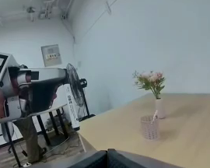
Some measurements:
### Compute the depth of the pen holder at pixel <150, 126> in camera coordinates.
I'd say 48.3 cm.

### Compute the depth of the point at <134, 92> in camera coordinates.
I'd say 168.9 cm.

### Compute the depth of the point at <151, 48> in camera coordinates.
I'd say 127.9 cm.

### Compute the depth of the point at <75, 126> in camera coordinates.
I'd say 24.8 cm.

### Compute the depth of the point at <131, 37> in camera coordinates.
I'd say 149.7 cm.

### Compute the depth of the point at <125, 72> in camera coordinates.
I'd say 174.1 cm.

